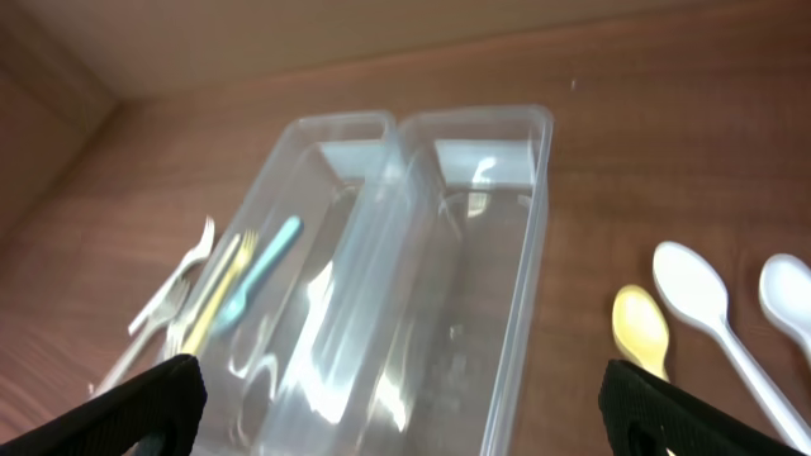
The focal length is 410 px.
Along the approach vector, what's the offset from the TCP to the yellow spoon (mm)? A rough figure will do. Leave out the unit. 163
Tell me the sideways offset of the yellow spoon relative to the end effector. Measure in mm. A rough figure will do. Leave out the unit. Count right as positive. 168
